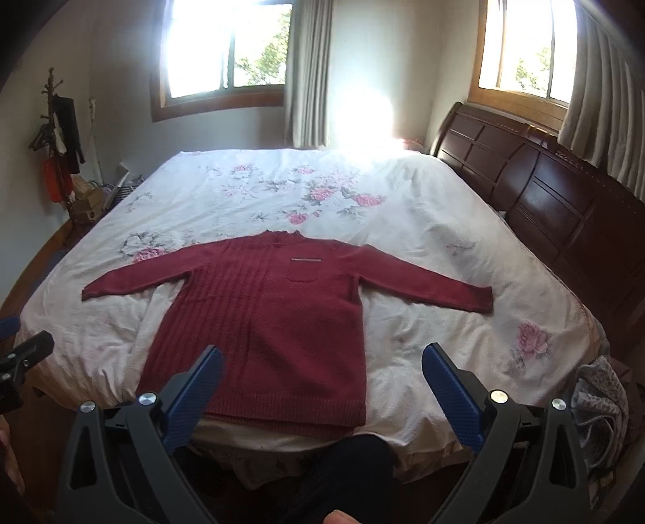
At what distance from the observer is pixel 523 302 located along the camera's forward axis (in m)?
0.458

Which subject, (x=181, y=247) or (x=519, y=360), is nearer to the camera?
(x=519, y=360)

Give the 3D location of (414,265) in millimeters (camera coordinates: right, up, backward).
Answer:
(245, 24, -633)

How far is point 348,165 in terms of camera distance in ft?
4.275

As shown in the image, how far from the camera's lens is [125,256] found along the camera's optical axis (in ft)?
2.041

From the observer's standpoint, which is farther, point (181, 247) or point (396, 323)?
point (181, 247)

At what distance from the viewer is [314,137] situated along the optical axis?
1850mm

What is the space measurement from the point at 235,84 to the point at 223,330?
7.467ft

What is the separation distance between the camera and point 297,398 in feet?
1.195

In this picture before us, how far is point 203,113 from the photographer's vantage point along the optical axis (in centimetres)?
170.0

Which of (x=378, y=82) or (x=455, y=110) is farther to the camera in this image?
(x=378, y=82)

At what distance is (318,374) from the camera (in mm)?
404

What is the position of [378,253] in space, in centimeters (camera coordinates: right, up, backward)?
(15.1, 5.6, -66.1)

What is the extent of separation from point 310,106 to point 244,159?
2.594 ft

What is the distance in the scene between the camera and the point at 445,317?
50.6 cm

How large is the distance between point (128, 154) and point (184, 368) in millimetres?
2693

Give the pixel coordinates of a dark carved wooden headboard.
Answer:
(564, 210)

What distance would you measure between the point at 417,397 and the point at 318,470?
20.5 cm
